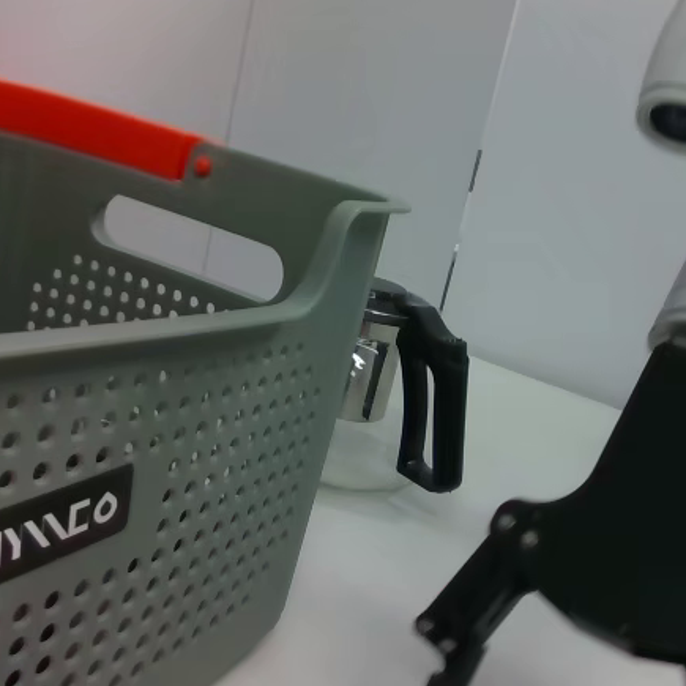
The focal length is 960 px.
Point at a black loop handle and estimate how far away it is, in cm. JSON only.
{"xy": [428, 346], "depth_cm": 55.5}
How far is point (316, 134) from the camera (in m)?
0.730
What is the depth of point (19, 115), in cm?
47.0
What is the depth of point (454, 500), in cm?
61.5
